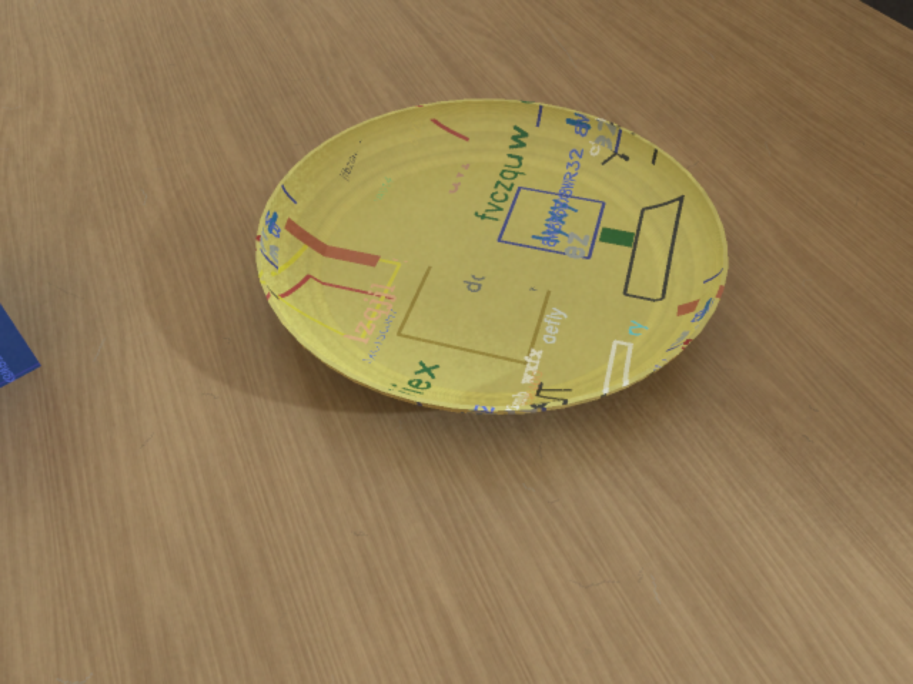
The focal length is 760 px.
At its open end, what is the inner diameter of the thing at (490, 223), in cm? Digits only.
19
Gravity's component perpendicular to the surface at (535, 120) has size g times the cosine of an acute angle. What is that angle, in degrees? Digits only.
52
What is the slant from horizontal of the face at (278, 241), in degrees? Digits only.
47
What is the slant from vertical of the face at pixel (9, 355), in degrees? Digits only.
0
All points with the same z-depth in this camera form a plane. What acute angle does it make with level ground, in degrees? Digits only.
41
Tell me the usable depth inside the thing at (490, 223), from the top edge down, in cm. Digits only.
2
